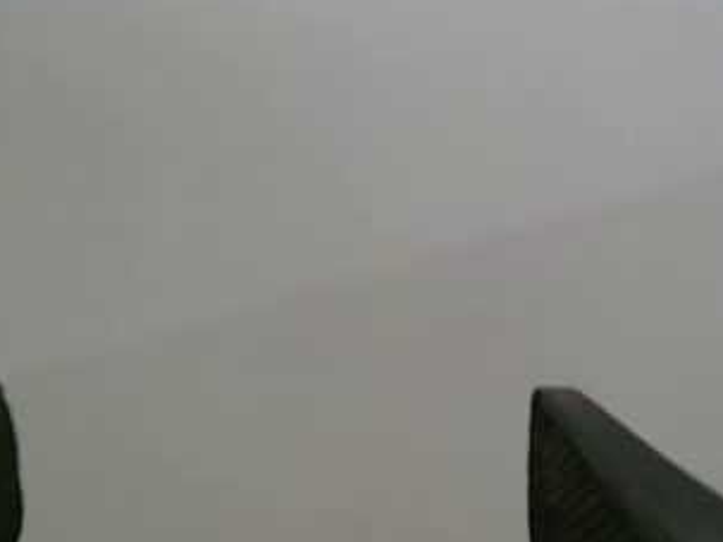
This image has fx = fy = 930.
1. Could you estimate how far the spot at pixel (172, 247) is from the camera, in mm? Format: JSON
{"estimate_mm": 380}
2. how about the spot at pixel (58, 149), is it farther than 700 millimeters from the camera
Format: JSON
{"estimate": false}
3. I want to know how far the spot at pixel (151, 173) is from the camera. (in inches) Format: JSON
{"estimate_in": 14.4}
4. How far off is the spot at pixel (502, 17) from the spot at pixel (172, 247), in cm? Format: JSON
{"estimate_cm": 16.0}
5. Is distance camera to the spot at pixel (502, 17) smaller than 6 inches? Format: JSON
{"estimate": false}
